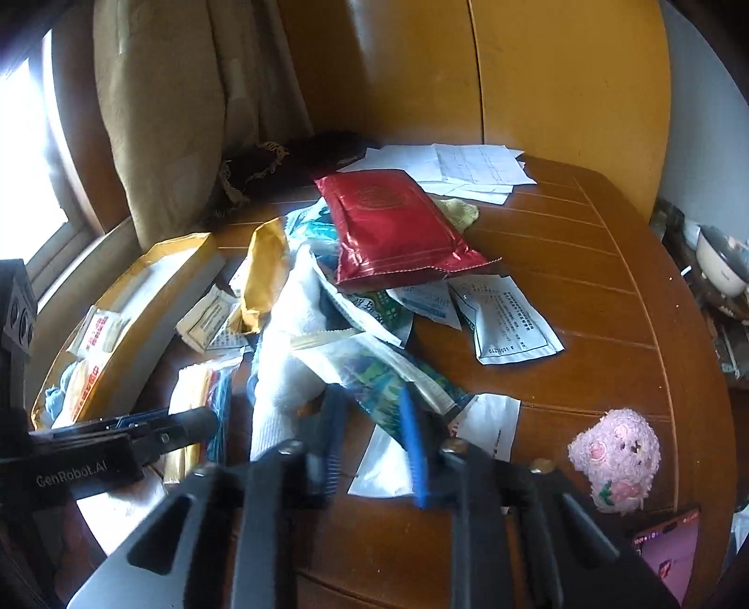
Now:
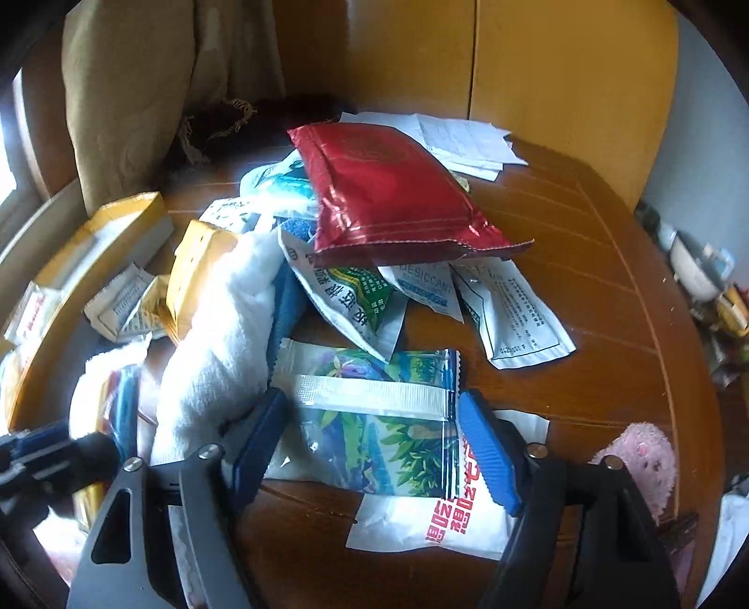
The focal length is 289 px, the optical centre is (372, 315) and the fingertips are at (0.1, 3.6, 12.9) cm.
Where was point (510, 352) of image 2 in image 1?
[498, 352]
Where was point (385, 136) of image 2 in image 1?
[392, 182]
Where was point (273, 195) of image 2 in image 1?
[308, 237]
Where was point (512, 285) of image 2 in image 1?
[506, 298]
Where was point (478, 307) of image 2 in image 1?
[472, 317]
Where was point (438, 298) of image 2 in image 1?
[437, 311]
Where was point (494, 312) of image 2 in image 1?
[483, 321]
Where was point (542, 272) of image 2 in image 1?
[540, 283]
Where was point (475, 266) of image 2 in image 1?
[471, 284]
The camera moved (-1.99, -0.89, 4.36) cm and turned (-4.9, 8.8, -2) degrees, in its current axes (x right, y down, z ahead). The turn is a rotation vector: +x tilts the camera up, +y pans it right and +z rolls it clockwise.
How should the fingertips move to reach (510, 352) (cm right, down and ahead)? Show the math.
In image 1: (498, 352)
Lens distortion: small
With the camera's turn undone = (498, 352) rotated by (4.9, -8.8, 2) degrees = (447, 329)
Shift in x = 447 - 510 = -63 px
Pixels from centre = 447 - 372 = 75 px
Depth = (focal length · move right - pixels from centre · move ahead) / shift = (289 · (-1.99) - 75 · 4.36) / (-63) = (-575.11 - 327) / (-63) = -902.11 / (-63) = 14.3 cm
Right of the camera ≈ 7.5 cm
Down from the camera ≈ 2.0 cm
From the fingertips = (right, down, depth) - fingertips = (7.5, 2.0, 14.3) - (0.1, 3.6, 12.9) = (7.4, -1.6, 1.4) cm
Would the fingertips close on that exact spot? no
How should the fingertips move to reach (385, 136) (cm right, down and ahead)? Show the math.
In image 1: (392, 182)
Lens distortion: significant, but it mostly cancels in the depth
With the camera's turn undone = (392, 182) rotated by (4.9, -8.8, 2) degrees = (353, 151)
Shift in x = 353 - 385 = -32 px
Pixels from centre = 353 - 372 = -19 px
Depth = (focal length · move right - pixels from centre · move ahead) / shift = (289 · (-1.99) - (-19) · 4.36) / (-32) = (-575.11 - (-82.84)) / (-32) = -492.27 / (-32) = 15.4 cm
Right of the camera ≈ 0.8 cm
Down from the camera ≈ -11.1 cm
From the fingertips = (right, down, depth) - fingertips = (0.8, -11.1, 15.4) - (0.1, 3.6, 12.9) = (0.7, -14.7, 2.5) cm
Would the fingertips close on that exact spot? no
